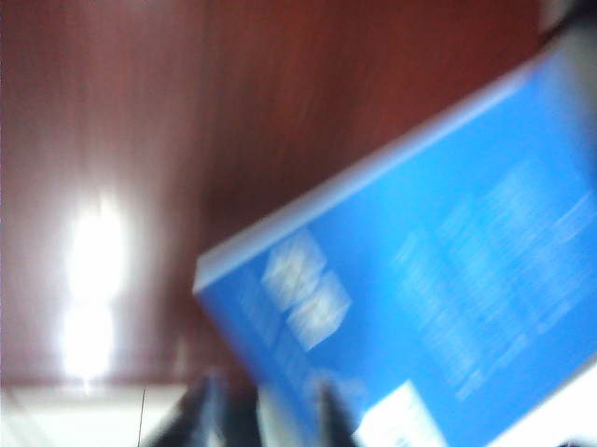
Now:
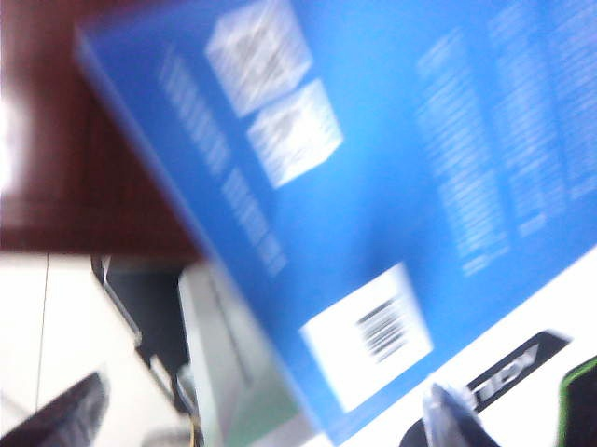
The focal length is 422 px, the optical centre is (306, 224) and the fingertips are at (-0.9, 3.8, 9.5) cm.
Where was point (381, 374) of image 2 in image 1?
out of view
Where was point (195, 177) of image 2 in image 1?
[257, 350]
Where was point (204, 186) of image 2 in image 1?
[263, 355]
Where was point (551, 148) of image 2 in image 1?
[508, 300]
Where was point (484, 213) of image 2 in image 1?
[462, 353]
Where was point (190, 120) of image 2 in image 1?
[253, 319]
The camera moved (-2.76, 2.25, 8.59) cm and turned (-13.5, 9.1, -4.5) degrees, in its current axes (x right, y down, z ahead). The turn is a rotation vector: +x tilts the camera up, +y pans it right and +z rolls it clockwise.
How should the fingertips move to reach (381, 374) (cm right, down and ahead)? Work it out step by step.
Same point in image 1: out of view, so can't triangulate
Depth ≈ 17.0 cm
Right of the camera = (x - centre x) · depth / focal length = (381 - 306) · 17.0 / 422 = 3.0 cm
Down from the camera = (y - centre y) · depth / focal length = (374 - 224) · 17.0 / 422 = 6.0 cm
From the fingertips = (right, down, depth) - fingertips = (3.0, 6.0, 17.0) - (-0.9, 3.8, 9.5) = (3.9, 2.2, 7.5) cm
If I closed now, would that point be between the fingertips? no
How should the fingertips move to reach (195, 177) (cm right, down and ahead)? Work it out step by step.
Same point in image 1: (257, 350)
Lens distortion: small
With the camera's turn undone = (257, 350) rotated by (13.5, -9.1, 4.5) degrees = (184, 242)
Disparity in y = 242 - 177 = 65 px
Pixels from centre = 242 - 224 = 18 px
Depth = (focal length · move down - pixels from centre · move ahead) / disparity = (422 · 2.25 - 18 · 8.59) / 65 = (949.5 - 154.62) / 65 = 794.88 / 65 = 12.2 cm
Right of the camera = (x - centre x) · depth / focal length = (195 - 306) · 12.2 / 422 = -3.2 cm
Down from the camera = (y - centre y) · depth / focal length = (177 - 224) · 12.2 / 422 = -1.4 cm
From the fingertips = (right, down, depth) - fingertips = (-3.2, -1.4, 12.2) - (-0.9, 3.8, 9.5) = (-2.3, -5.2, 2.7) cm
If I closed now, would that point be between the fingertips? no
